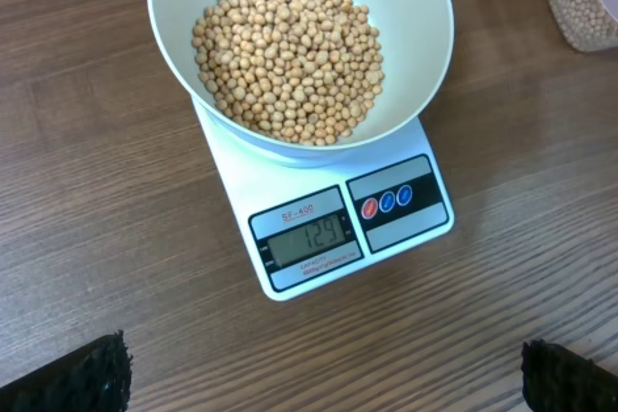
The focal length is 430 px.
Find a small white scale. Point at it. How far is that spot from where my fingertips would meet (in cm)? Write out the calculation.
Where the fingertips would meet: at (333, 361), depth ~ 9.5 cm
Small white scale: at (331, 217), depth ~ 29.9 cm
Ahead = object depth - fingertip depth = 29.9 - 9.5 = 20.4 cm
Right of the fingertips ~ -0.3 cm
Down from the fingertips ~ -2.9 cm
Total distance = sqrt(ahead**2 + right**2 + down**2) = sqrt(20.4**2 + (-0.3)**2 + (-2.9)**2) = 20.6 cm
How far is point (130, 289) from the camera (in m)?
0.282
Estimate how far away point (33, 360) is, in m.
0.263
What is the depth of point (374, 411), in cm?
30.1
